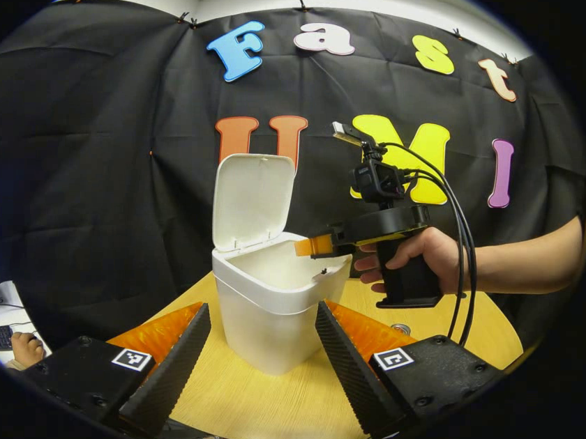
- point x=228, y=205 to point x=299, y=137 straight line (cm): 44
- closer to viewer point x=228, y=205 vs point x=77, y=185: point x=228, y=205
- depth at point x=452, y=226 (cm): 64
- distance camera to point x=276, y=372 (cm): 36
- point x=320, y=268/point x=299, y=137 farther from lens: point x=299, y=137
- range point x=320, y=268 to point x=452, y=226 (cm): 54
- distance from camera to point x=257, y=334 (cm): 33
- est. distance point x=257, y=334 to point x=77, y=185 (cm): 71
